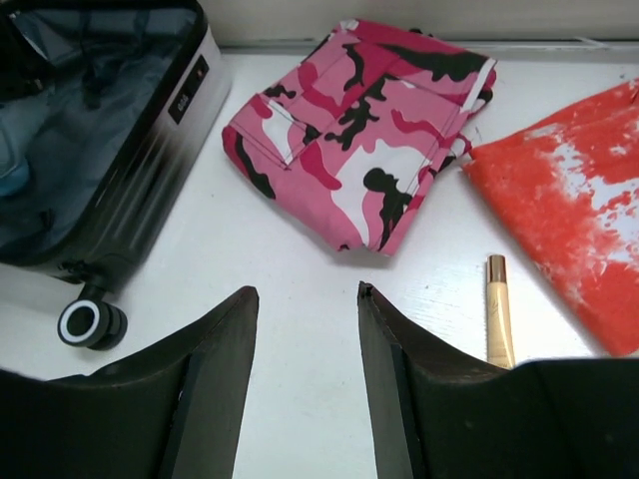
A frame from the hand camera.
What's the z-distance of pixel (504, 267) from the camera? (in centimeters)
38.4 cm
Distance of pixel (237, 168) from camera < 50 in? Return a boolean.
True
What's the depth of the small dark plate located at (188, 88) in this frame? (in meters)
0.497 m
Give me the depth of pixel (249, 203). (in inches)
19.8 in
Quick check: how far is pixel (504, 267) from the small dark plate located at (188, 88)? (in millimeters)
427 mm
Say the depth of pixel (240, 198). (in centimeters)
50.8 cm
